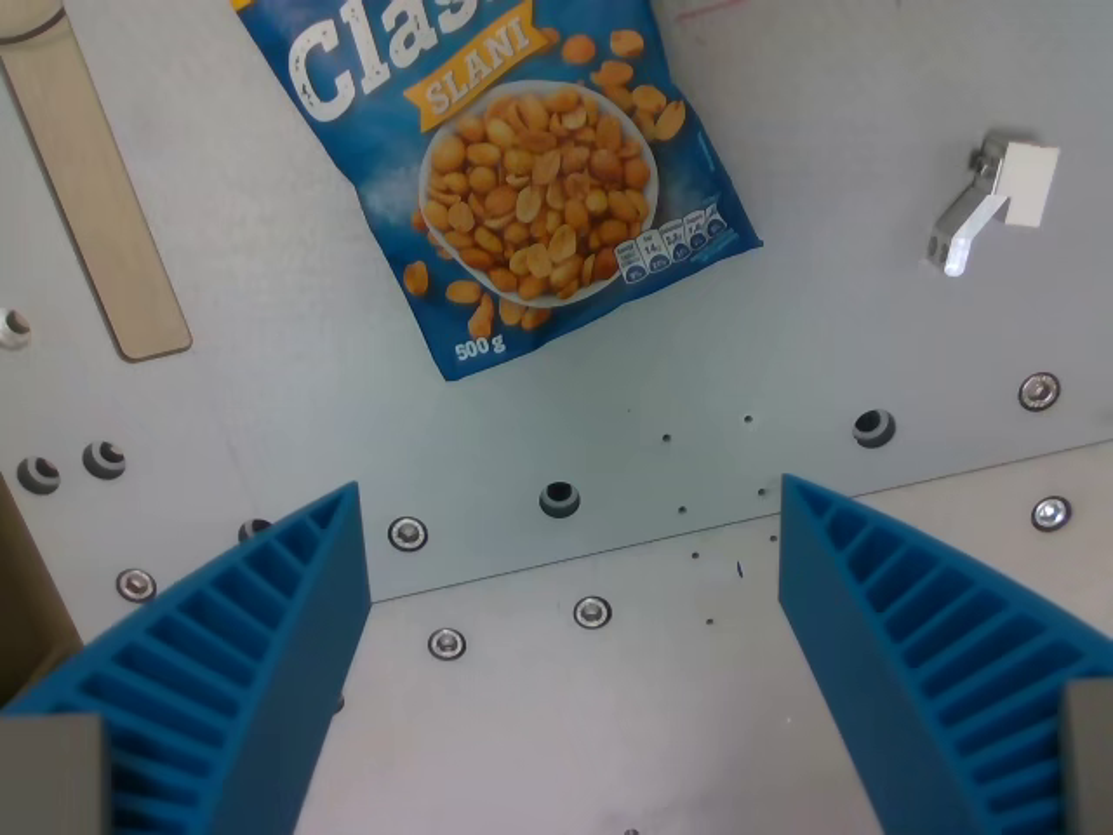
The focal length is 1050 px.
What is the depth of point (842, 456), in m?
0.380
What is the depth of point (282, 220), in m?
0.339
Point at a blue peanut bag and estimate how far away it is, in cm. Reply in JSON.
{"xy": [505, 173], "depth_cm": 32.3}
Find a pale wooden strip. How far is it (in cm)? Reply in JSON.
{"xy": [96, 193], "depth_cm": 33.4}
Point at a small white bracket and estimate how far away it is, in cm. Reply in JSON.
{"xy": [992, 200], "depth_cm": 33.1}
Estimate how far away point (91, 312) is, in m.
0.350
